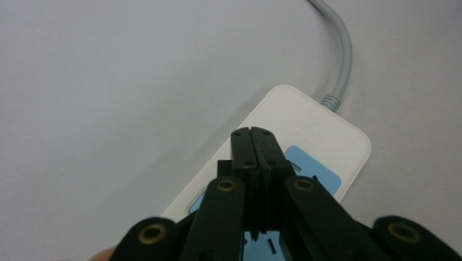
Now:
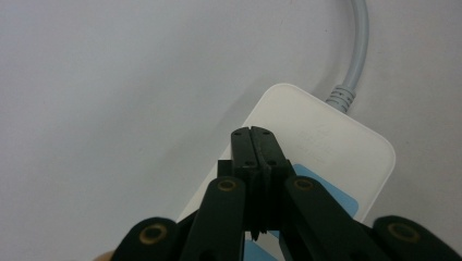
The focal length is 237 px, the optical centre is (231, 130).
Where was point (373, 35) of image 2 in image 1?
[356, 63]
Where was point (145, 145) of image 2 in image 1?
[162, 130]
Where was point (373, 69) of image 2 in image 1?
[355, 87]
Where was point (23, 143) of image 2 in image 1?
[51, 119]
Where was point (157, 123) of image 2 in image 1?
[174, 113]
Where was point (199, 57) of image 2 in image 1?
[216, 65]
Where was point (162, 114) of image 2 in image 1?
[180, 107]
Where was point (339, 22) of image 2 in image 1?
[330, 51]
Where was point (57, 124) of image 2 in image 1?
[85, 107]
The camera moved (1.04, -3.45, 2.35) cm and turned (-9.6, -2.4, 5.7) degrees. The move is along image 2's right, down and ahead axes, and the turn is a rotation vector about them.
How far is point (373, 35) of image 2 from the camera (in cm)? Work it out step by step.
Match in image 1: (356, 63)
Lens distortion: small
Corrected for the turn = (356, 63) rotated by (9.6, 2.4, -5.7) degrees = (368, 1)
Disparity in y = 1 - 35 = -34 px
Pixels from centre = 1 - 130 = -129 px
Depth = (focal length · move down - pixels from centre · move ahead) / disparity = (237 · (-3.45) - (-129) · 2.35) / (-34) = (-817.65 - (-303.15)) / (-34) = -514.5 / (-34) = 15.1 cm
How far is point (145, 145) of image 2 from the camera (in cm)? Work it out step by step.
Match in image 1: (162, 130)
Lens distortion: small
Corrected for the turn = (162, 130) rotated by (9.6, 2.4, -5.7) degrees = (170, 97)
Disparity in y = 97 - 145 = -48 px
Pixels from centre = 97 - 130 = -33 px
Depth = (focal length · move down - pixels from centre · move ahead) / disparity = (237 · (-3.45) - (-33) · 2.35) / (-48) = (-817.65 - (-77.55)) / (-48) = -740.1 / (-48) = 15.4 cm
